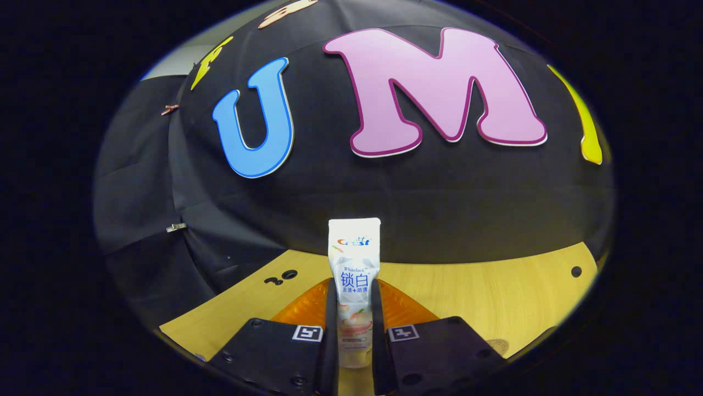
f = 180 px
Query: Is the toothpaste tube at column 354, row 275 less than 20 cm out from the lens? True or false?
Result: True.
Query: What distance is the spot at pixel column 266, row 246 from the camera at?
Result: 59.4 cm.
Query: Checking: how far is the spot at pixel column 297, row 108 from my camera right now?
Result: 28.7 cm.
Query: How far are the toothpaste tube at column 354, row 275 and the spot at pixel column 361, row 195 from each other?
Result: 25.1 cm.
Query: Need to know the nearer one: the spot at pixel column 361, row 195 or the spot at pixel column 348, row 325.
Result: The spot at pixel column 348, row 325.
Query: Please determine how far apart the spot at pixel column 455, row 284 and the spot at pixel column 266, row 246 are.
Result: 62.5 cm.
